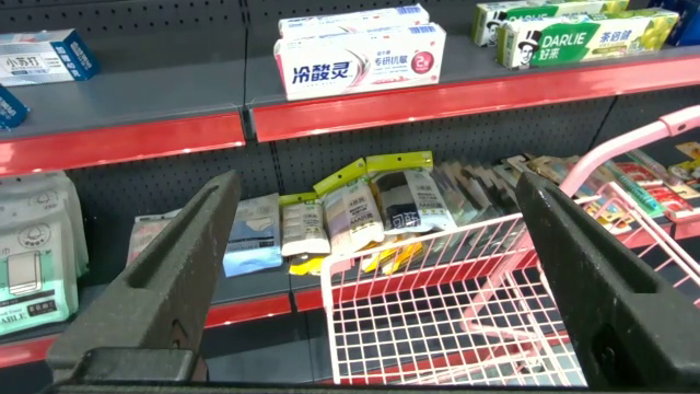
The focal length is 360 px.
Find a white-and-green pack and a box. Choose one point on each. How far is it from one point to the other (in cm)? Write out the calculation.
White-and-green pack: at (540, 42), depth ≈ 46.1 cm
Box: at (45, 56), depth ≈ 45.7 cm
Gap across the image ≈ 62.8 cm
Depth gap = 46.1 - 45.7 = 0.4 cm
Total distance = √(gap across the image² + depth gap²) = √(62.8² + 0.4²) = 62.8 cm
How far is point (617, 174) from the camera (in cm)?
104.9
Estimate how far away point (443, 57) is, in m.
0.505
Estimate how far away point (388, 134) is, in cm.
85.6
